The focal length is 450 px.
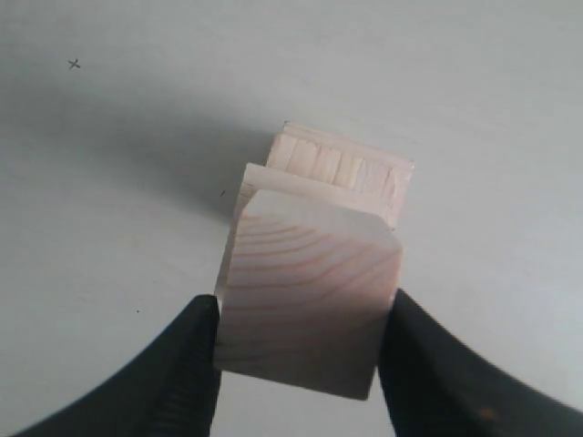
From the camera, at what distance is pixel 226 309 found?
10.5cm

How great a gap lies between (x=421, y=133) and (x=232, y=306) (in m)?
0.27

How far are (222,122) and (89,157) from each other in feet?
0.34

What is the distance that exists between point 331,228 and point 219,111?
251 millimetres

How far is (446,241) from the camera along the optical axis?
0.34 metres

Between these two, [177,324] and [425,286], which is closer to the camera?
[177,324]

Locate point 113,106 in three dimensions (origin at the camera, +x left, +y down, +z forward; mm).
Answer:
(132, -71, 339)

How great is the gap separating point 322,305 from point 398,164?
0.17 m

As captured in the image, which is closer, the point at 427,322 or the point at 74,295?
the point at 427,322

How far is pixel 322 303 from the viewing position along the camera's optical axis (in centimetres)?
10.4

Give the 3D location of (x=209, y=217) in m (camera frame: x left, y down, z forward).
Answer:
(0.060, 0.012, 0.338)

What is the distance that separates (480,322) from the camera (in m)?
0.34

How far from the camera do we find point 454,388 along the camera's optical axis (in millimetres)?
73

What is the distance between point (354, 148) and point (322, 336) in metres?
0.16

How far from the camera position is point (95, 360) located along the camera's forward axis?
0.34 meters

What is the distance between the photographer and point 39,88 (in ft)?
1.11

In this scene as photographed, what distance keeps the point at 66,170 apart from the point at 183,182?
0.288 feet

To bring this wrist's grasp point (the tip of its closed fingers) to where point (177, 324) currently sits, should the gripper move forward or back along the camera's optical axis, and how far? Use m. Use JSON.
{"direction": "back", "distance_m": 0.021}

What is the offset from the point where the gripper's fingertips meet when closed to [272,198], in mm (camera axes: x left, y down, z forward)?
(7, -34, 12)

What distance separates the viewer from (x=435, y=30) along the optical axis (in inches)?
13.24

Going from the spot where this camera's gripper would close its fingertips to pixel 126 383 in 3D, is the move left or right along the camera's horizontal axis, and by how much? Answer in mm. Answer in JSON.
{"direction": "left", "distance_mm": 30}

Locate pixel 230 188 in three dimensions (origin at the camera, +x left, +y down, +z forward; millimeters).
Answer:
(45, -10, 338)

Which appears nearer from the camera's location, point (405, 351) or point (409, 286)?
point (405, 351)

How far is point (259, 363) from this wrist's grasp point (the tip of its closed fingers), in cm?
1.7

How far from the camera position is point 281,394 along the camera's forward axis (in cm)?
33.8
